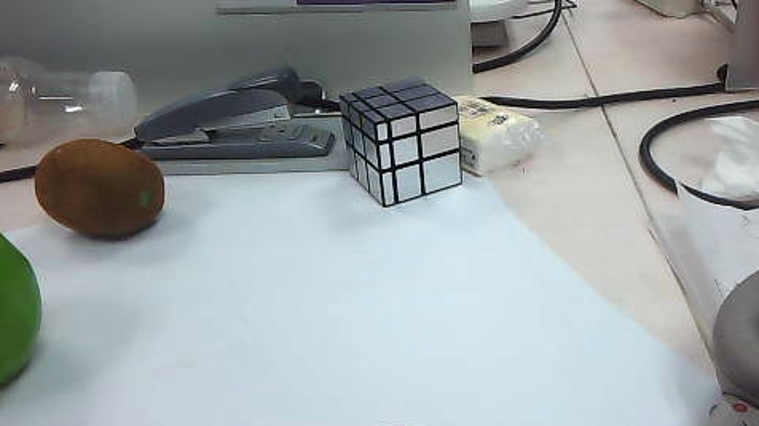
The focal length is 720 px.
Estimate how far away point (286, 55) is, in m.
0.572
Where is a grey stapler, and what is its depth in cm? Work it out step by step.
Pixel: (241, 128)
Edges: (239, 80), (242, 171)
Apparent size = sqrt((242 - 239)^2 + (171 - 80)^2) = 91 px
Actual size: about 6.3 cm
Distance = focal length * actual size / apparent size = 720 * 6.3 / 91 = 49.8 cm
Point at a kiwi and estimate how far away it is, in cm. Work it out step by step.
Pixel: (96, 187)
Edges: (99, 141), (99, 236)
Apparent size = 236 - 141 = 95 px
Actual size: about 5.6 cm
Distance = focal length * actual size / apparent size = 720 * 5.6 / 95 = 42.4 cm
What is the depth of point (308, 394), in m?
0.316
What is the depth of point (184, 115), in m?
0.506
